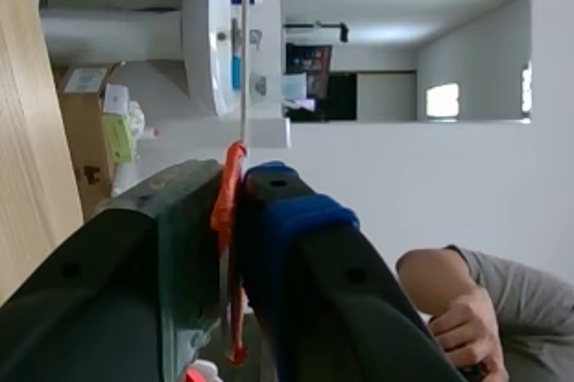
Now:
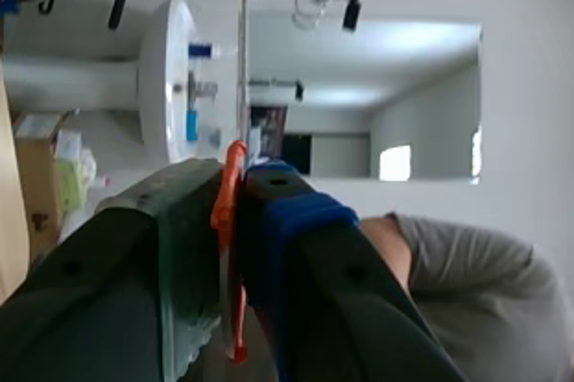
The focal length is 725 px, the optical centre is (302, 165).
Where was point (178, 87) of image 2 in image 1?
[221, 36]
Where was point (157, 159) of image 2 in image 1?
[203, 110]
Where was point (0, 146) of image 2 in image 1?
[51, 129]
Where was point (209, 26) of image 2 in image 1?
out of view
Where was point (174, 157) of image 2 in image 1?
[219, 108]
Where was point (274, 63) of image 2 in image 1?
[318, 4]
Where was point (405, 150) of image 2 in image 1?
[452, 88]
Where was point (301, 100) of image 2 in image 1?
[346, 40]
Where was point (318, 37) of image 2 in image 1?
out of view
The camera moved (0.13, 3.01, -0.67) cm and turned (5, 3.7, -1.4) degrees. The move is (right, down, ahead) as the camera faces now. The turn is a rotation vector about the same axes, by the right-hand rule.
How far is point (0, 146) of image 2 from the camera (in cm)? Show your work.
In image 1: (51, 129)
Lens distortion: small
Without the rotation = (51, 129) rotated by (-5, -3.7, 1.4) degrees = (-2, 185)
Shift in y = 185 - 146 = 39 px
Pixels from centre = 185 - 165 = 20 px
Depth = (focal length * move down - pixels from centre * move ahead) / shift = (725 * 3.01 - 20 * (-0.67)) / 39 = (2182.25 - (-13.4)) / 39 = 2195.65 / 39 = 56.3 cm
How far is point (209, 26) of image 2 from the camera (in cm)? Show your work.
In image 1: out of view, so can't triangulate
Estimated depth ≈ 261.9 cm
